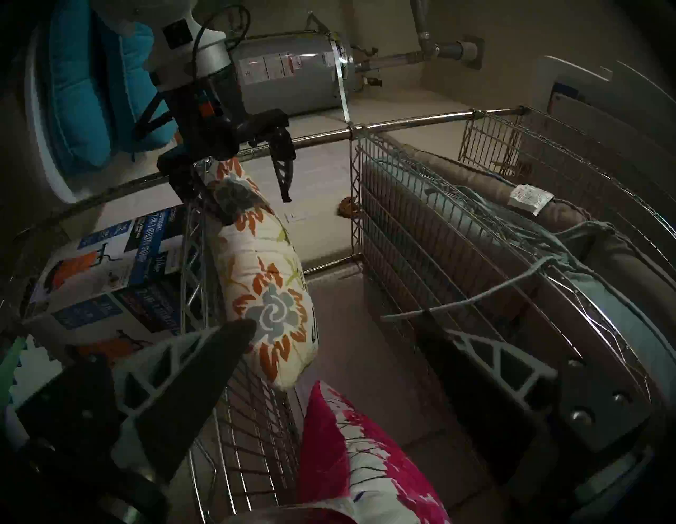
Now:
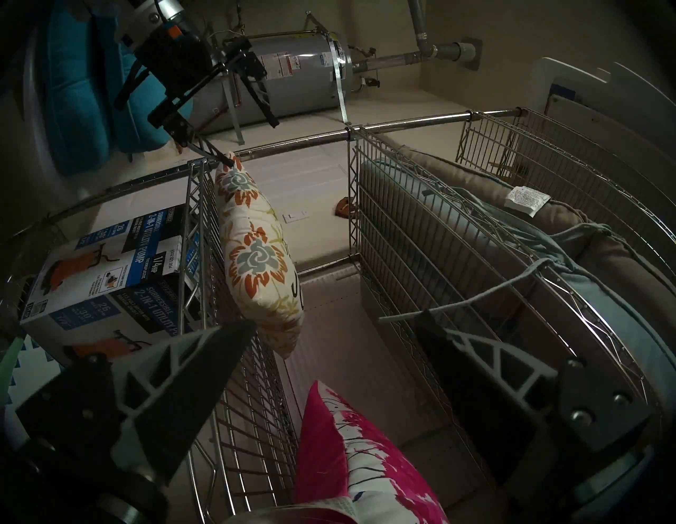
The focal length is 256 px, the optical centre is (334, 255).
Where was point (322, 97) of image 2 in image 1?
[324, 97]
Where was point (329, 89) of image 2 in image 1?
[331, 88]
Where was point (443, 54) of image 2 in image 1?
[445, 53]
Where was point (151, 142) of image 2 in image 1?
[154, 142]
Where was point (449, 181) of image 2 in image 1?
[452, 180]
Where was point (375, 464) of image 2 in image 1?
[376, 464]
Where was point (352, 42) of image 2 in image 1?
[353, 42]
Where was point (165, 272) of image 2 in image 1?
[167, 271]
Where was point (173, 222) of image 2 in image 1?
[175, 222]
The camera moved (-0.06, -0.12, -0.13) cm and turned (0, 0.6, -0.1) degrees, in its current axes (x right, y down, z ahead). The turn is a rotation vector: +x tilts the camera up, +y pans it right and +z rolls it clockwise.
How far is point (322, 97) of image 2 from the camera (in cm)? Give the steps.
Match in image 1: (324, 97)
Lens distortion: small
Corrected for the turn = (324, 97) rotated by (0, -0.6, 0.1) degrees = (322, 97)
Parallax in x = 322 - 322 = 0 px, too small to triangulate
Depth by eye ~ 204.0 cm
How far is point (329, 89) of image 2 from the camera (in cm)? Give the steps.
Match in image 1: (331, 88)
Lens distortion: too large to triangulate
Depth by eye ~ 198.1 cm
